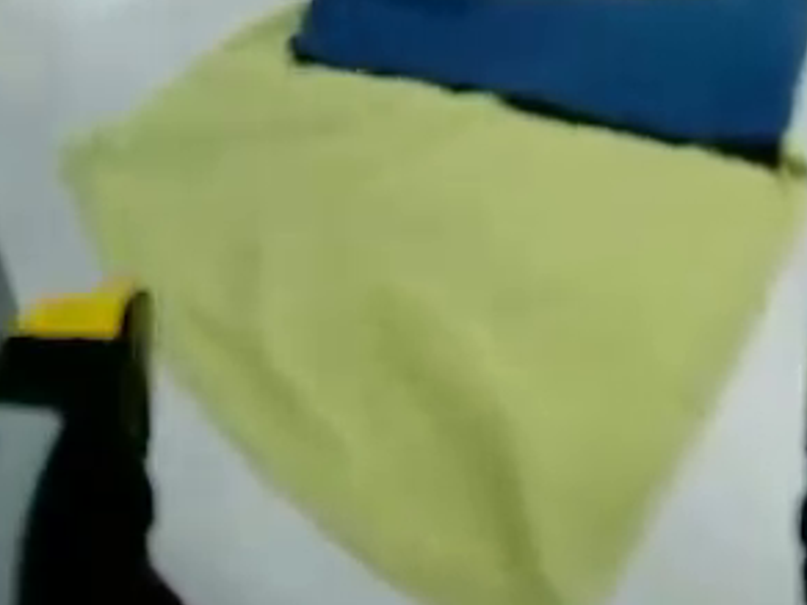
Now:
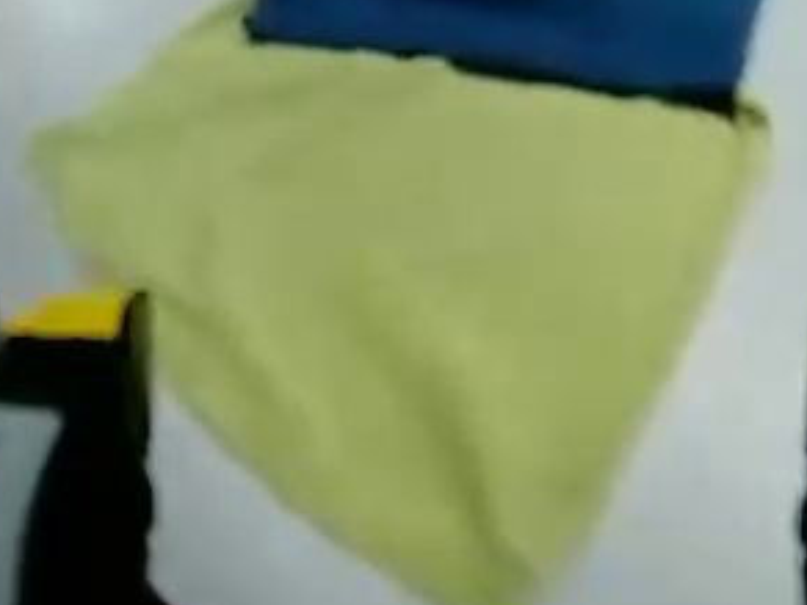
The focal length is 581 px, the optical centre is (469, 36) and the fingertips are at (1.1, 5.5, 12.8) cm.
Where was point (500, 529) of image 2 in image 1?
[536, 558]
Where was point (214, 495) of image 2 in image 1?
[240, 511]
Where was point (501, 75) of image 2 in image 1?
[550, 115]
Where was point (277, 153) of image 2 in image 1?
[317, 176]
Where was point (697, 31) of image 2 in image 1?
[745, 79]
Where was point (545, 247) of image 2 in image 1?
[590, 290]
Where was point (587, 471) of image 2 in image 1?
[624, 503]
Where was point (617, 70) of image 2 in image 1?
[665, 116]
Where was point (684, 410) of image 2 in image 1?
[719, 448]
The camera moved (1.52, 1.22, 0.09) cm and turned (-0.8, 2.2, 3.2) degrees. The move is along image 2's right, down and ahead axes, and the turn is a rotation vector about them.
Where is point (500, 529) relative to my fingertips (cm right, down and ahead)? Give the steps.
In image 1: (536, 558)
Lens distortion: too large to triangulate
Estimated depth ≈ 12.7 cm
Right of the camera ≈ 0.9 cm
Down from the camera ≈ 14.7 cm
From the fingertips = (right, down, depth) - fingertips = (0.9, 14.7, 12.7) - (1.1, 5.5, 12.8) = (-0.2, 9.2, -0.1) cm
Would closing now pinch that exact spot? no
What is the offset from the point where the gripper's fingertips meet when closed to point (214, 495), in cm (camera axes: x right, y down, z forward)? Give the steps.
In image 1: (240, 511)
Lens distortion: too large to triangulate
Estimated depth ≈ 14.1 cm
Right of the camera ≈ -8.9 cm
Down from the camera ≈ 16.1 cm
From the fingertips = (right, down, depth) - fingertips = (-8.9, 16.1, 14.1) - (1.1, 5.5, 12.8) = (-10.0, 10.6, 1.3) cm
Would closing now pinch that exact spot? no
